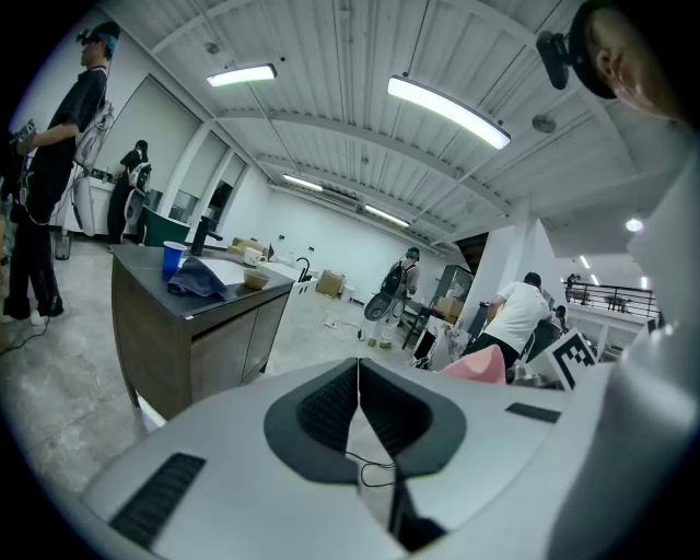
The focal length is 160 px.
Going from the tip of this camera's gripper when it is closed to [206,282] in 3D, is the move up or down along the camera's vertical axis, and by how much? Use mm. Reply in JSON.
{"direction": "up", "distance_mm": 39}

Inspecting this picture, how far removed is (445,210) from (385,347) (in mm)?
2986

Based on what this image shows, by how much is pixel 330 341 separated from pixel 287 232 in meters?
4.085

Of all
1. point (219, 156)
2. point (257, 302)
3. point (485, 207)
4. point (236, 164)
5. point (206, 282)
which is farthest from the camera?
point (236, 164)

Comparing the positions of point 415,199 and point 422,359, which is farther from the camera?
point 415,199

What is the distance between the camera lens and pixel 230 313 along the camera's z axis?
418mm

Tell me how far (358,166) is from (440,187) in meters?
1.612

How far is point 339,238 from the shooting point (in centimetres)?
490.4

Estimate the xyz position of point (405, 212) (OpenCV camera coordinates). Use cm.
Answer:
(126.8, -153.3, 363.2)

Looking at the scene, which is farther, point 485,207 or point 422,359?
point 485,207

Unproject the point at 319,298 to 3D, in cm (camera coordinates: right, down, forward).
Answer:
(-78.2, 51.0, 402.6)

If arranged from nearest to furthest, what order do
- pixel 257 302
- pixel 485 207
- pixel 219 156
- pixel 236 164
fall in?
pixel 257 302
pixel 485 207
pixel 219 156
pixel 236 164

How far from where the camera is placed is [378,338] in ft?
7.916

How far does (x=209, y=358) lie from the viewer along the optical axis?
1.188 ft

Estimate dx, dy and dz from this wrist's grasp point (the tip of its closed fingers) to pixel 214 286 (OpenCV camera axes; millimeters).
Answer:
(-380, -30, 264)

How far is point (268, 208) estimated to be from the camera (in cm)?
486.9

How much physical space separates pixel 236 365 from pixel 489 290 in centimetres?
318.8

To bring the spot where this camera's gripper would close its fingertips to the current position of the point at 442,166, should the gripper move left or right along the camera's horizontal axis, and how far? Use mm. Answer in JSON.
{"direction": "right", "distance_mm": 1256}

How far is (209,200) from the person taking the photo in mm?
2889

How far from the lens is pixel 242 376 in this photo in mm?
658

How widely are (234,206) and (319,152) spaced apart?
2770 millimetres

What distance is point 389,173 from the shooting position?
8.979 ft

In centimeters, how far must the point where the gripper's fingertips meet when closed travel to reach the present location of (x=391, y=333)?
252.0

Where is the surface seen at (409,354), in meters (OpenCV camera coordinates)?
(0.971, 1.295, 2.518)

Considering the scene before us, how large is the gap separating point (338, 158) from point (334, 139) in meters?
0.531

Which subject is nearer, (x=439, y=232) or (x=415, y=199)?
(x=415, y=199)

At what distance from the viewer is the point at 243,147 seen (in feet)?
9.349
